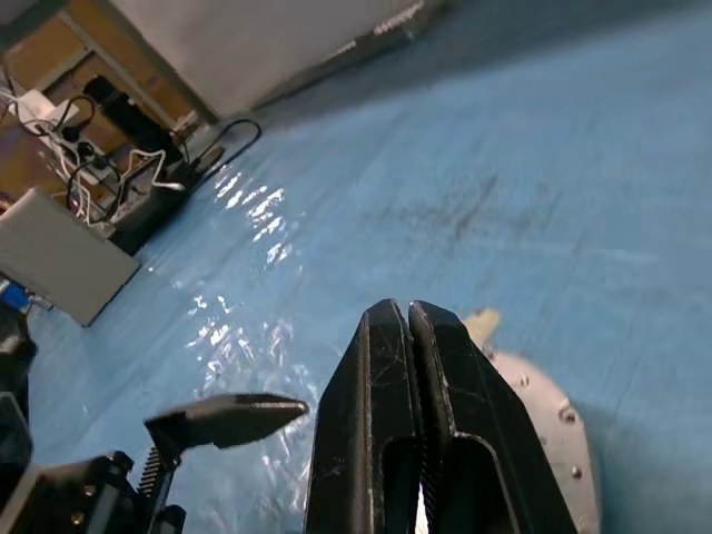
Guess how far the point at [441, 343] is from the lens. Close to 3.0 in.
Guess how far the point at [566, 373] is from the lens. Close to 7.0 in.
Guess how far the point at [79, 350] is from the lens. Close to 24.7 in.
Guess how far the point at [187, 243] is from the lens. Close to 25.7 in.
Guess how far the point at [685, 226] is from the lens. Close to 7.3 in.
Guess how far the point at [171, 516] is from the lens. Close to 7.4 in.
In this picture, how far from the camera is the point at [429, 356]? Roughly 2.9 in from the viewpoint.
